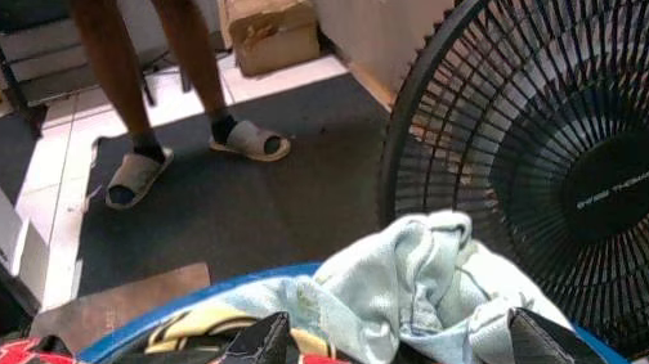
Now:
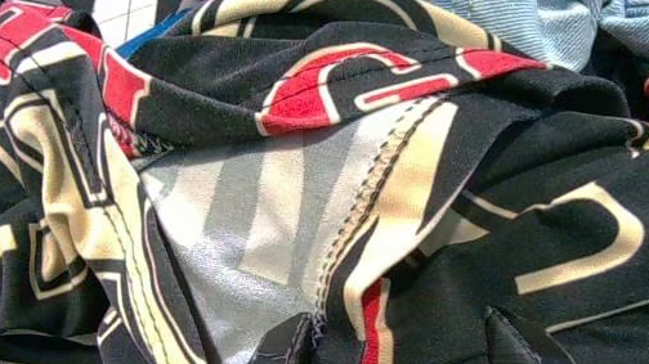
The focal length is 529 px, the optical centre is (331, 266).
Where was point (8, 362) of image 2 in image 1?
out of view
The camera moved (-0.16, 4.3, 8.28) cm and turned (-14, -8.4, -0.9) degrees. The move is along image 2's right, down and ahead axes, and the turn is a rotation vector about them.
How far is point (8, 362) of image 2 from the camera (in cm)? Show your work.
In image 1: out of view, so can't triangulate
Depth ≈ 13.5 cm
